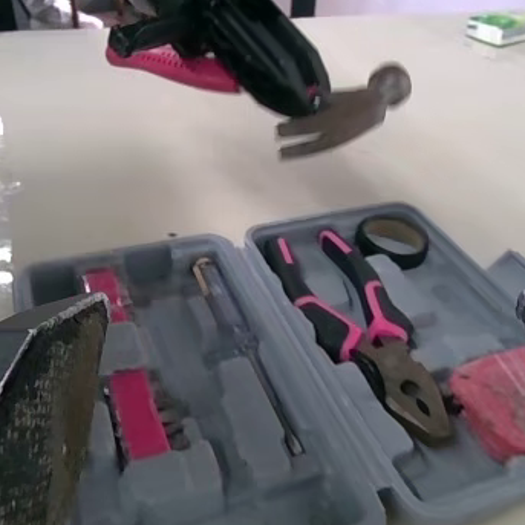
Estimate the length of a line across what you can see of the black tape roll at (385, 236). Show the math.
Actual size ≈ 4.3 cm
Endpoints: (360, 226), (427, 253)
Size in the image = √((427 - 360)² + (253 - 226)²) = 72 px
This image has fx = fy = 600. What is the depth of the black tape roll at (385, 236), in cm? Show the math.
Depth = focal length × actual size / size in the image = 600 × 4.3 / 72 = 35.8 cm
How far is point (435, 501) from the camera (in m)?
0.230
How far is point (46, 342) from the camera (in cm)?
7.6
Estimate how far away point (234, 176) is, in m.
0.444
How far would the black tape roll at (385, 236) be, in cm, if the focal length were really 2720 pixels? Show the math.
Depth = focal length × actual size / size in the image = 2720 × 4.3 / 72 = 162.4 cm
